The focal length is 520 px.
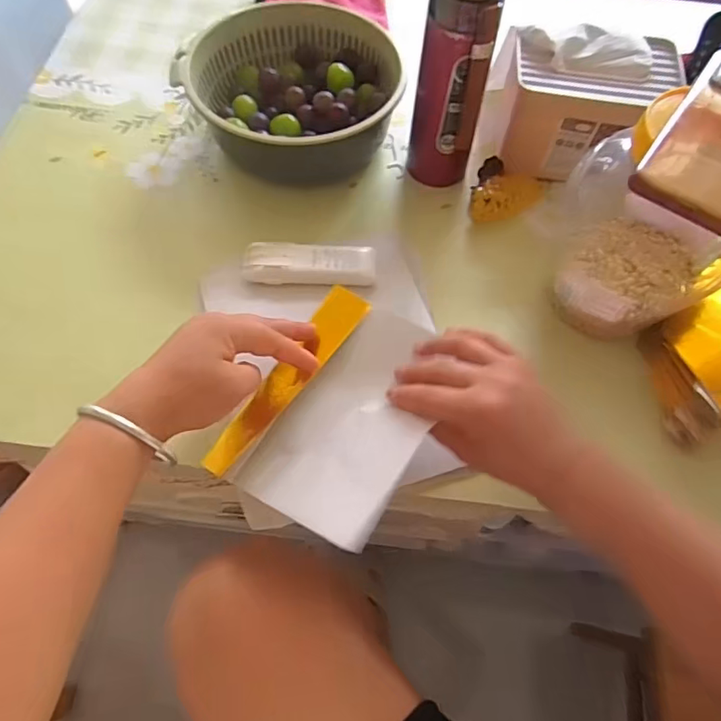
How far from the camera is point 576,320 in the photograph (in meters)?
0.487

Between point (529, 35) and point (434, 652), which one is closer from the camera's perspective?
point (529, 35)

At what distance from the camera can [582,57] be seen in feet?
1.801

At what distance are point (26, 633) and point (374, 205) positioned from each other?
47.5cm

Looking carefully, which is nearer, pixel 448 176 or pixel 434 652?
pixel 448 176

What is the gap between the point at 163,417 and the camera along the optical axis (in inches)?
12.49

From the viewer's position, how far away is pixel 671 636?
1.083 ft

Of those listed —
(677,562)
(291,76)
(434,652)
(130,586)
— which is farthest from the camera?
(434,652)

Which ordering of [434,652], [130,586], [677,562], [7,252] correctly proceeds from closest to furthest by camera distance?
[677,562], [7,252], [130,586], [434,652]

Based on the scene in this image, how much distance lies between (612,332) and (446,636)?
1244mm

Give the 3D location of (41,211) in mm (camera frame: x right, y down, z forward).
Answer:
(-325, -150, 550)

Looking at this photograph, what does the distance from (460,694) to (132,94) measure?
1.536 meters

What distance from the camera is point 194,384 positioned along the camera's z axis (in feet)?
1.071

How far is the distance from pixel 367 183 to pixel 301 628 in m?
0.450

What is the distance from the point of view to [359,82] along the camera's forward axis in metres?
0.630

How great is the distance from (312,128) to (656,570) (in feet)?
1.770

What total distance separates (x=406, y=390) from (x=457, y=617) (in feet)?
4.096

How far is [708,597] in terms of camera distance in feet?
1.031

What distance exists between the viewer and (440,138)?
53.5 cm

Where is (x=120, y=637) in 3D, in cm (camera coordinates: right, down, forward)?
(-39.1, 45.4, 83.5)

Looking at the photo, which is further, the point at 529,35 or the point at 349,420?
the point at 529,35

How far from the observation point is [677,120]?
35.1 centimetres

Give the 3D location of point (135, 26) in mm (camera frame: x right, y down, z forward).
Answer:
(-287, -426, 701)
